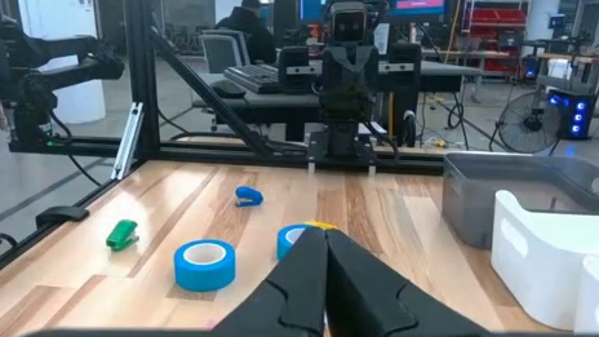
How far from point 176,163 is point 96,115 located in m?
3.55

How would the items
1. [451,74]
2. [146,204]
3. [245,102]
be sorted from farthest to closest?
1. [451,74]
2. [245,102]
3. [146,204]

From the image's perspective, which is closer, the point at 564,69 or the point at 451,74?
the point at 451,74

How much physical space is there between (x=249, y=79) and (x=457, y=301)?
95.6cm

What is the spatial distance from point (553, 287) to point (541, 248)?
34 millimetres

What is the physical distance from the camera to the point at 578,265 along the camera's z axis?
0.34 meters

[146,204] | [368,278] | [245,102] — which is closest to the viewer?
[368,278]

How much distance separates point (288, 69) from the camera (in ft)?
1.93

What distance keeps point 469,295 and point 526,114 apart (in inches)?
152.36

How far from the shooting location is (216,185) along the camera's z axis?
66.6cm

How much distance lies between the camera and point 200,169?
738 millimetres

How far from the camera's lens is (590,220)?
18.44 inches

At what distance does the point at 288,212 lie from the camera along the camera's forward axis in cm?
58.2

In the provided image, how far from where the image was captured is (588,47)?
4.15 metres

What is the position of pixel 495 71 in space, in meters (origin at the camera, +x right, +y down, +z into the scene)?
(1.940, -0.962, 4.235)

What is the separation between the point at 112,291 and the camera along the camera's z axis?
39.5 cm

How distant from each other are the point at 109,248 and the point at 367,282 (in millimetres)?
463

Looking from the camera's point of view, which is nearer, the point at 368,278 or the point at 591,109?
the point at 368,278

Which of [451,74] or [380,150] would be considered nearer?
[380,150]

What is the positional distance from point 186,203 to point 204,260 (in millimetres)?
186

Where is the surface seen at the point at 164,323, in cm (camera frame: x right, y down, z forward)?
(-11.7, 13.4, 35.8)

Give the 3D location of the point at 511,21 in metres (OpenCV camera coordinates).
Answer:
(2.039, -1.415, 4.100)

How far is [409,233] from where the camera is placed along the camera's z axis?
539 millimetres
